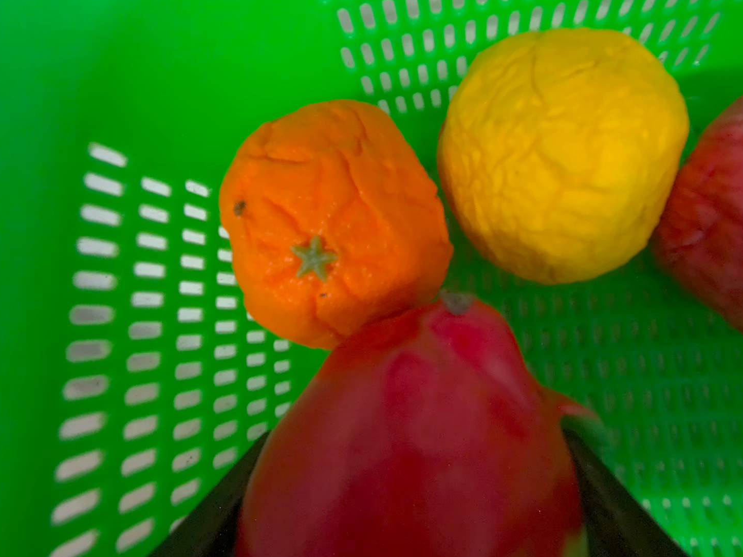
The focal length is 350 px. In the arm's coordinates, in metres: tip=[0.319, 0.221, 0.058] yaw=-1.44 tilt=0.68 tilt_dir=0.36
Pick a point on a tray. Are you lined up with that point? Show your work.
Tray: at (34, 162)
Spot straight below the gripper: (415, 448)
Offset right in the picture ≈ -0.071 m
Offset up in the picture ≈ 0.063 m
Picture right, in the arm's axes = (cos(yaw), sin(yaw)) = (cos(-1.44), sin(-1.44)) = (0.130, -0.991)
Picture up, in the arm's axes = (-sin(yaw), cos(yaw)) = (0.991, 0.130)
Move = offset right · picture right + offset up · picture up = -0.071 · (0.130, -0.991) + 0.063 · (0.991, 0.130) = (0.053, 0.079) m
Goal = tip + move = (0.319, 0.221) + (0.053, 0.079) = (0.372, 0.300) m
Length of the move = √(0.053² + 0.079²) = 0.095 m
Lined up (within 0.02 m)? 0.095 ≥ 0.02, so no
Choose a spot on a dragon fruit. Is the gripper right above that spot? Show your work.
Dragon fruit: at (409, 401)
Spot straight below the gripper: (415, 448)
Offset right in the picture ≈ 0.006 m
Offset up in the picture ≈ 0.017 m
Picture right, in the arm's axes = (cos(yaw), sin(yaw)) = (cos(-1.44), sin(-1.44)) = (0.130, -0.991)
Picture up, in the arm's axes = (-sin(yaw), cos(yaw)) = (0.991, 0.130)
Move = offset right · picture right + offset up · picture up = 0.006 · (0.130, -0.991) + 0.017 · (0.991, 0.130) = (0.018, -0.004) m
Goal = tip + move = (0.319, 0.221) + (0.018, -0.004) = (0.337, 0.217) m
Length of the move = √(0.018² + (-0.004)²) = 0.018 m
Lined up (within 0.02 m)? 0.018 < 0.02, so yes
